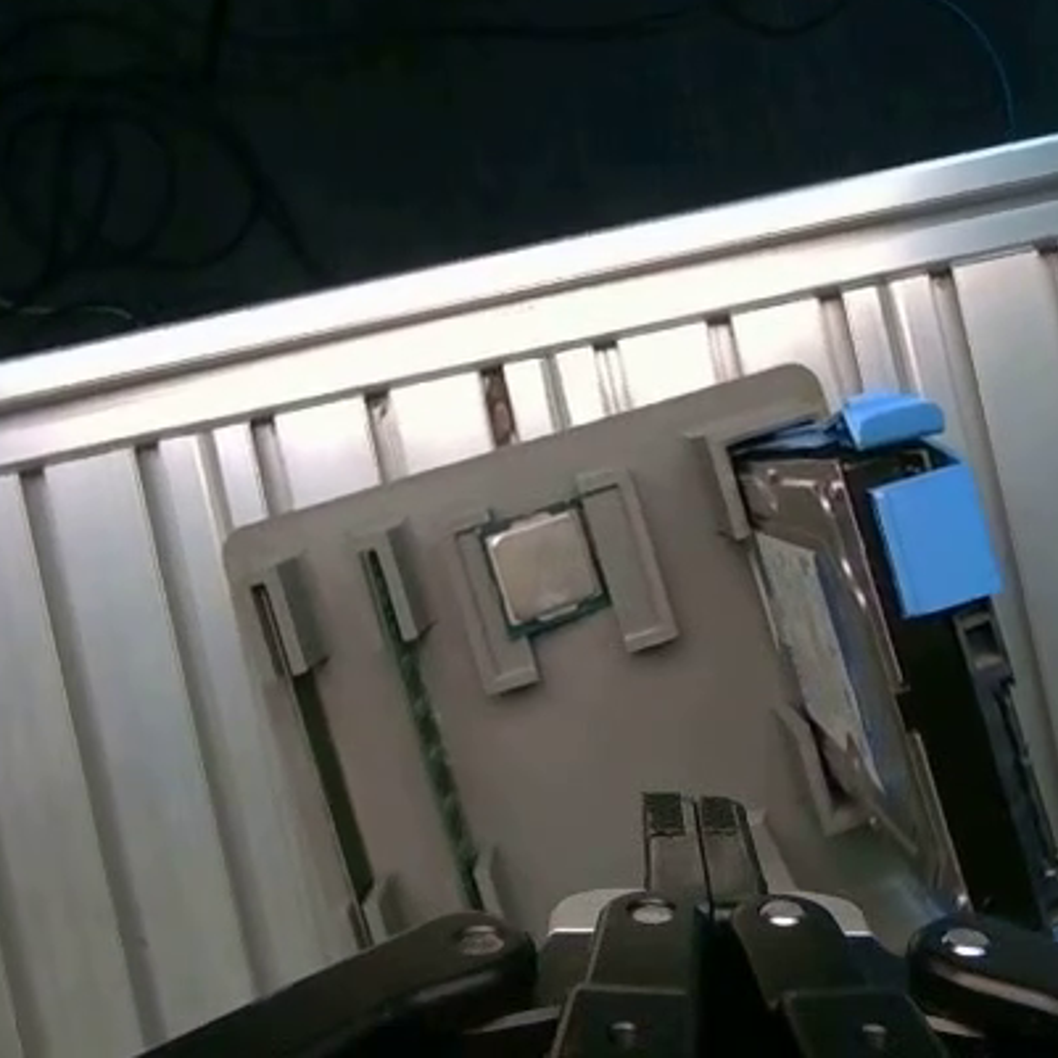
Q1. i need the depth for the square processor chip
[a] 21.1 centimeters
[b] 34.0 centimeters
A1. b

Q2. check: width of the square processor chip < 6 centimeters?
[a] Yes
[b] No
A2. a

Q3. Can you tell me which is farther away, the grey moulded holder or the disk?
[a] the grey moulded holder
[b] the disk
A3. a

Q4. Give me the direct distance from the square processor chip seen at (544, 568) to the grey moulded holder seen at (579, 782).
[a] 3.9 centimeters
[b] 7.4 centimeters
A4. b

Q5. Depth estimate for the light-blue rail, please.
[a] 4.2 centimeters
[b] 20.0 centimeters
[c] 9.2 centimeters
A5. b

